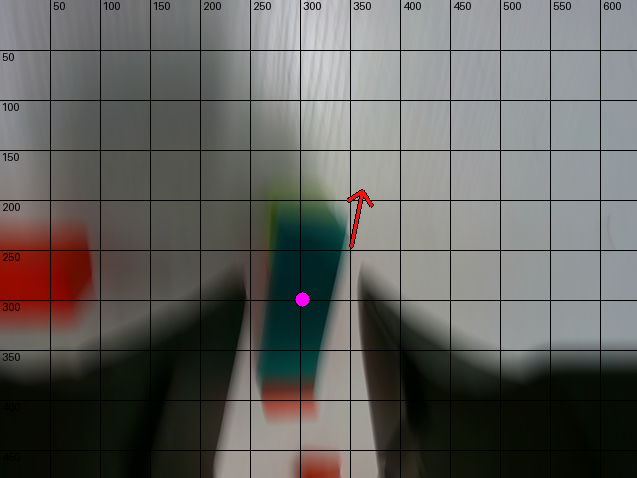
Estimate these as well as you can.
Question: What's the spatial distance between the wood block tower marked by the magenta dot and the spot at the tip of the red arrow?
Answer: 5.9 cm

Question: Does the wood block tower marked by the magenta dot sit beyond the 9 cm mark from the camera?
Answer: Yes

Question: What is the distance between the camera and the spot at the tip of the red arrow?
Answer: 17.6 cm

